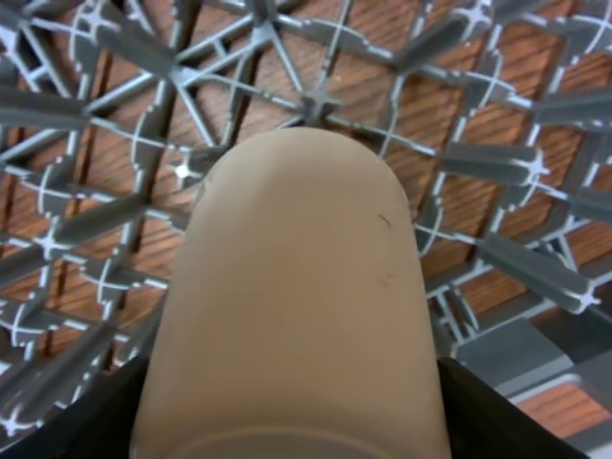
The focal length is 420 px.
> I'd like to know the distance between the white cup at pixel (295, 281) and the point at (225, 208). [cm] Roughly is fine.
3
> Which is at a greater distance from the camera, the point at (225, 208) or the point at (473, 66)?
point at (473, 66)
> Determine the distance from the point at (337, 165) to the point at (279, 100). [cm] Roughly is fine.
12
